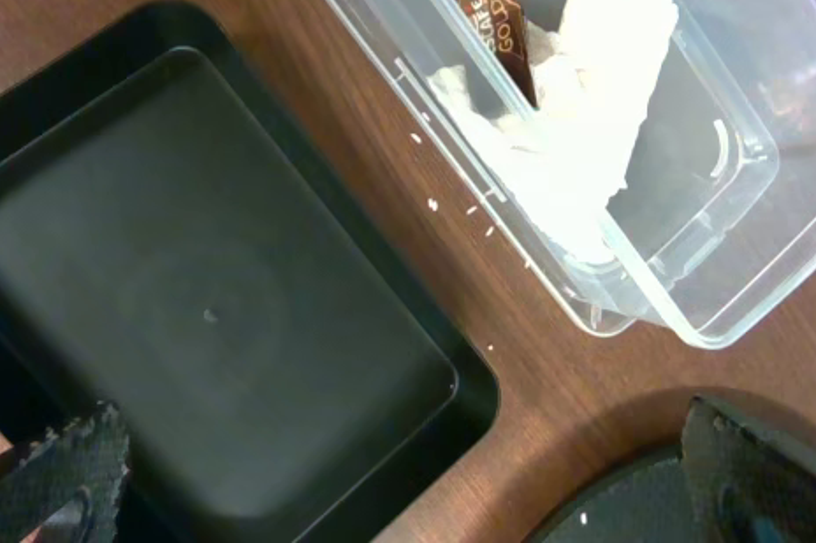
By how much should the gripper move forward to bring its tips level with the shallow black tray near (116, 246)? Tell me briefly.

19 centimetres from the fingertips.

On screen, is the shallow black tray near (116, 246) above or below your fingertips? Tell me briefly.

The shallow black tray near (116, 246) appears above the fingertips in the photo.

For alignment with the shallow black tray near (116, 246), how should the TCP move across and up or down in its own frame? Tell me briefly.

The gripper should go 15 centimetres left and 7 centimetres down.

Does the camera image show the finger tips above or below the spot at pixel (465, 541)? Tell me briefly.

In the camera image, the finger tips are above the spot at pixel (465, 541).

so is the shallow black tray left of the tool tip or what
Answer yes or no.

yes

